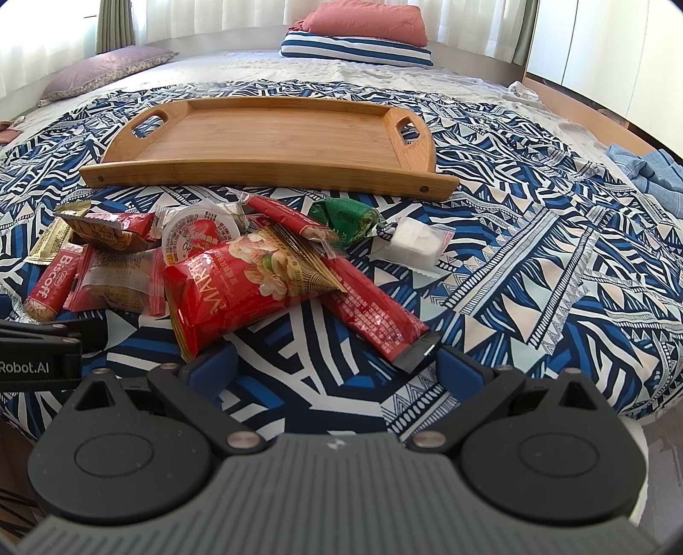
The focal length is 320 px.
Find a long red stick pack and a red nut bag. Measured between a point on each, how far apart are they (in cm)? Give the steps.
Long red stick pack: pixel (376, 316), depth ~ 15.7 cm
Red nut bag: pixel (247, 281), depth ~ 14.1 cm
Gap in the image plane ~ 6.3 cm
Depth gap = 15.7 - 14.1 = 1.6 cm
Straight-line distance = sqrt(gap in the image plane**2 + depth gap**2) = sqrt(6.3**2 + 1.6**2) = 6.5 cm
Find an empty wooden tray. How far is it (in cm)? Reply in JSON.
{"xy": [273, 132], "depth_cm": 35.2}
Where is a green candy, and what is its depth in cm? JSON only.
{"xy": [345, 217], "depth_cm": 20.0}
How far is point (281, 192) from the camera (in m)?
0.259
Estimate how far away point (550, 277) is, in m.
0.202
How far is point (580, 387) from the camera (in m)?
0.064
